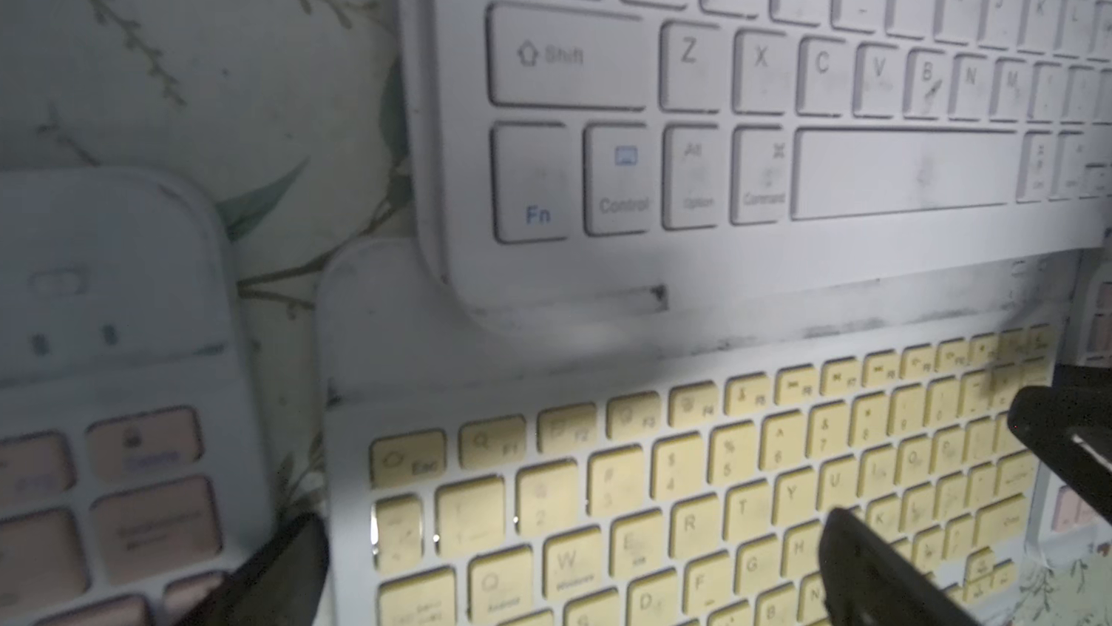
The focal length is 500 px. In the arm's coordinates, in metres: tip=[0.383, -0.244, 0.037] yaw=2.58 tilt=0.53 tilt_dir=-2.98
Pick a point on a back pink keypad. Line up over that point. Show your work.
Back pink keypad: pixel (11, 567)
Where the gripper would land: (536, 482)
Gap right in the picture ~ -0.087 m
Gap up in the picture ~ 0.007 m (measured parallel to the ground, though from here the point appears below the landing spot)
Picture right, in the arm's axes = (cos(yaw), sin(yaw)) = (cos(2.58), sin(2.58)) = (-0.846, 0.533)
Picture up, in the arm's axes = (-sin(yaw), cos(yaw)) = (-0.533, -0.846)
Move = gap right * picture right + gap up * picture up = -0.087 * (-0.846, 0.533) + 0.007 * (-0.533, -0.846) = (0.070, -0.052) m
Target = tip + move = (0.383, -0.244) + (0.070, -0.052) = (0.453, -0.296) m
Distance to move = sqrt(0.070**2 + (-0.052)**2) = 0.087 m
Lined up before moving (within 0.02 m)? 0.087 >= 0.02, so no
